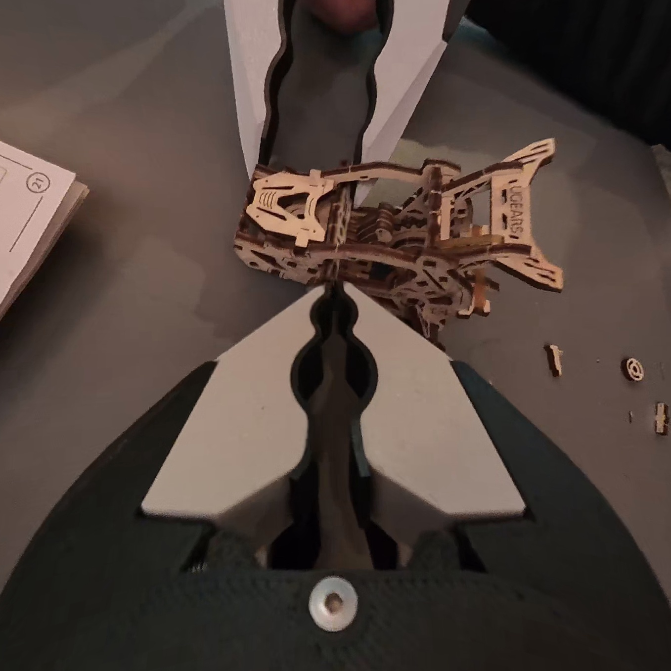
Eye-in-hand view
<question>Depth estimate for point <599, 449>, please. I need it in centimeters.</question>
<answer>The depth is 20.5 centimeters.</answer>
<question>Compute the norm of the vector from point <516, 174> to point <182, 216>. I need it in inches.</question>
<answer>I get 4.9 inches.</answer>
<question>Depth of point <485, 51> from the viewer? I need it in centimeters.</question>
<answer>Close to 27.3 centimeters.</answer>
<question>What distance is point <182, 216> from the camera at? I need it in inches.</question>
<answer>Depth: 6.2 inches.</answer>
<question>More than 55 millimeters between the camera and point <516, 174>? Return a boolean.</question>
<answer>True</answer>
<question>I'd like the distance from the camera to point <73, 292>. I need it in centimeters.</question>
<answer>13.6 centimeters or so.</answer>
